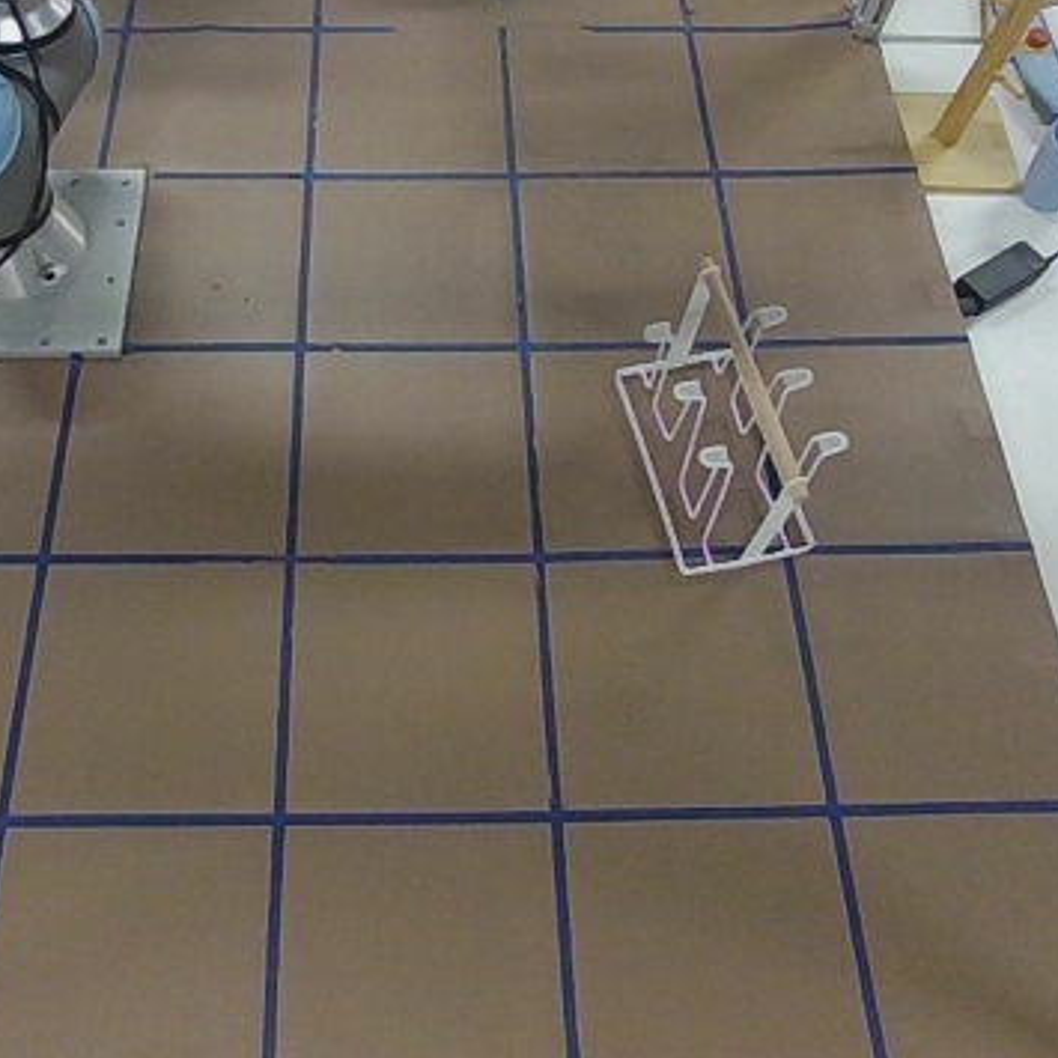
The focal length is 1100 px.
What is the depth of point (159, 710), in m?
0.993
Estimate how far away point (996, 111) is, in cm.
143.4
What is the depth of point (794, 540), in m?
1.058
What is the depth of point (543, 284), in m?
1.220
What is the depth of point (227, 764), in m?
0.970
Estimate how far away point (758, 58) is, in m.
1.393
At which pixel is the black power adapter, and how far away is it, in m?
(976, 287), 1.277 m
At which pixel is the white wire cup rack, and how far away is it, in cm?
(707, 412), 114.0 cm
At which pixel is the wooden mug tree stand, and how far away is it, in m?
(961, 135), 1.391 m
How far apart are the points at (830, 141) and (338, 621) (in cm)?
82.1
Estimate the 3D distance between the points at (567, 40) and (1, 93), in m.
0.714
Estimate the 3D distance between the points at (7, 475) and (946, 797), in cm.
92.5
